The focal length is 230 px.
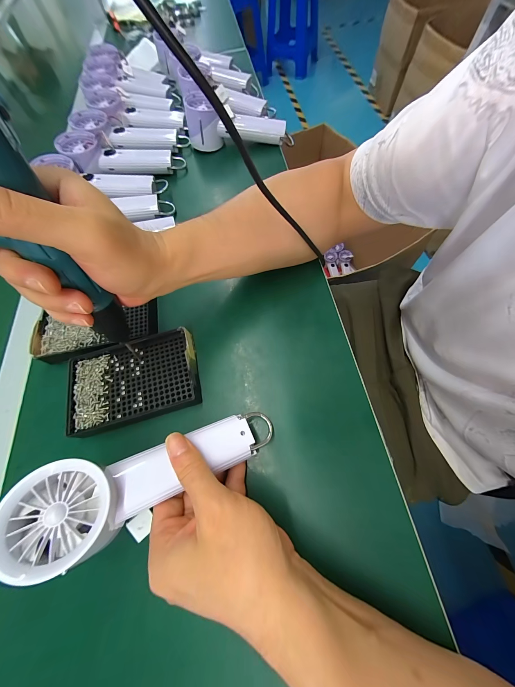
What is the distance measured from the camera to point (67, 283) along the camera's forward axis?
157mm

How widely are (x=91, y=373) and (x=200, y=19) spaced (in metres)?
1.133

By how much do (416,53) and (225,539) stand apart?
232.4 centimetres

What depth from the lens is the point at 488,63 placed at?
156 mm

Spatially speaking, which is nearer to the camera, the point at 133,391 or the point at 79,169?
the point at 133,391

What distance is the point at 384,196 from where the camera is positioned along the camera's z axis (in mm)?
233

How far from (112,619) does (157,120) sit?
77.9 cm

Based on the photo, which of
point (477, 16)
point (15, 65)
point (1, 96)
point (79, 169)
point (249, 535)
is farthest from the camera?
point (15, 65)

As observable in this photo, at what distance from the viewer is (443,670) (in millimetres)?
143

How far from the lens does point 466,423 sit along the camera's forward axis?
11.22 inches

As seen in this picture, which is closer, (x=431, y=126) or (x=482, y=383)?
(x=431, y=126)

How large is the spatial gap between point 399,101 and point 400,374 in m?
2.136

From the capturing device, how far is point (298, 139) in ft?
3.058

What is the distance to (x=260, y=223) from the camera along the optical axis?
233mm

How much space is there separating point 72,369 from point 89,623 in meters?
0.292

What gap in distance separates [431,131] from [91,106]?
0.554 m

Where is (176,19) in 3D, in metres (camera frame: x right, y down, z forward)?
(-0.243, -0.971, 0.700)

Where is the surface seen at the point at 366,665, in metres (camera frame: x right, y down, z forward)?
(0.060, 0.177, 0.128)

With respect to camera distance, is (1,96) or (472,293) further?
(1,96)

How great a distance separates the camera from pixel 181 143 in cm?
43.5

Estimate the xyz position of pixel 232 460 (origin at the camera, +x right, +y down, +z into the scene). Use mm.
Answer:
(-21, 102, 202)

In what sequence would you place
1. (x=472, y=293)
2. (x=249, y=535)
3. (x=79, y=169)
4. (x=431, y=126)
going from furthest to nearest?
(x=79, y=169), (x=472, y=293), (x=431, y=126), (x=249, y=535)

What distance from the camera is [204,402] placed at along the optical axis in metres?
0.262
